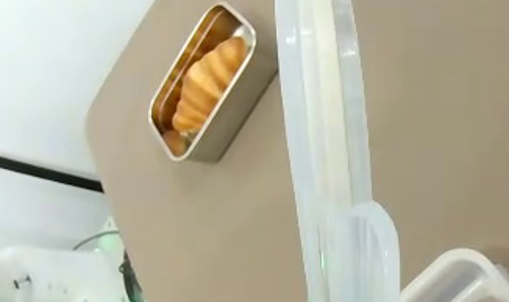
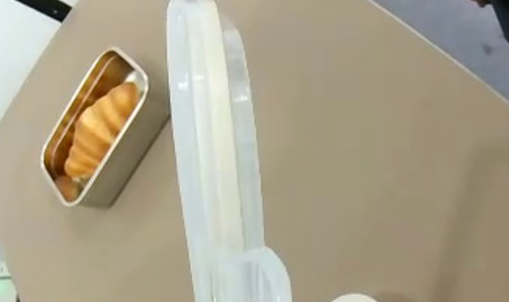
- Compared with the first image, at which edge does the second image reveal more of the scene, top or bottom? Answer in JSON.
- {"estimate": "top"}
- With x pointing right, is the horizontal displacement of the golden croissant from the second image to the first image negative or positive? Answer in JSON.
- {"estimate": "positive"}
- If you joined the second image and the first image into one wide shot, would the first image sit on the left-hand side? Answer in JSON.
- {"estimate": "yes"}
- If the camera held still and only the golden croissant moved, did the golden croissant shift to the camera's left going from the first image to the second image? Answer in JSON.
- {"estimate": "yes"}
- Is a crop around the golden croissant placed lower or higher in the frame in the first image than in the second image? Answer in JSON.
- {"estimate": "higher"}
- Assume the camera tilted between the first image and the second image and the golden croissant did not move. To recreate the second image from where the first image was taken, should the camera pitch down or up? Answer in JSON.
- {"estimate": "up"}
